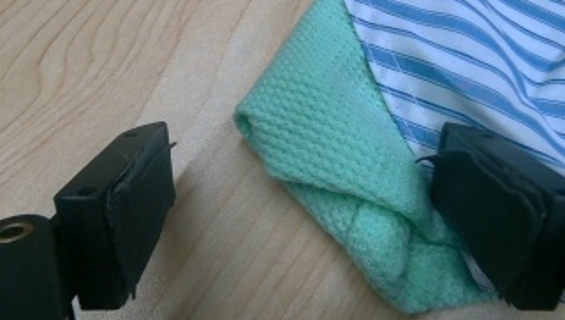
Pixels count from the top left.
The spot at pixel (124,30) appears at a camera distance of twelve centimetres.
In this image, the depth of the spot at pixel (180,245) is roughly ten centimetres.
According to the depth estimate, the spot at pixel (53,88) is eleven centimetres from the camera.
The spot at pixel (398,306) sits nine centimetres from the camera.
